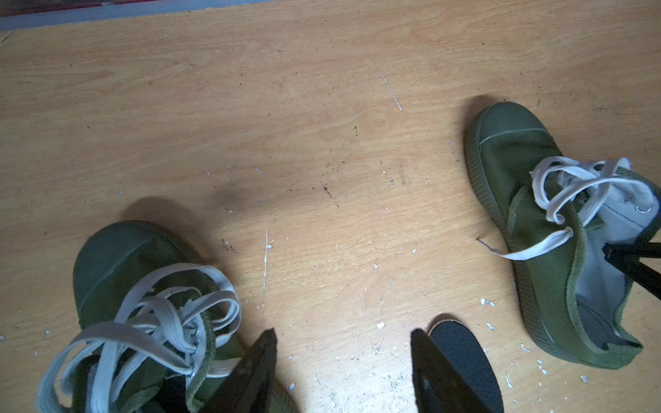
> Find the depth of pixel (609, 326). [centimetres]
20.8 cm
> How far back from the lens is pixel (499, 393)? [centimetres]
23.1 cm
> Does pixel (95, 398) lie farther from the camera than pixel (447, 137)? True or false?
false
